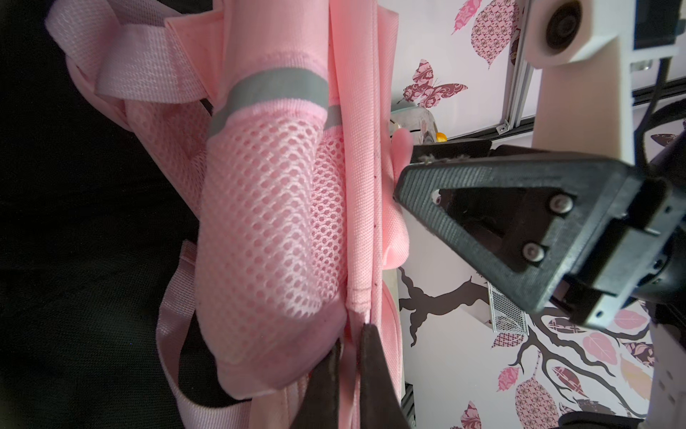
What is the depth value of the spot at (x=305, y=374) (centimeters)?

6.7 centimeters

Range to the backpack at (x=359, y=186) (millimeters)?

79 millimeters

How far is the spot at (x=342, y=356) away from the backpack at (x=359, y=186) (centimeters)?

5.3 centimeters

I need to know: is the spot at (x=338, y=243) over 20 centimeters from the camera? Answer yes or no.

No

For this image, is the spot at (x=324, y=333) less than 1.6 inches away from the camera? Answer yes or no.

No

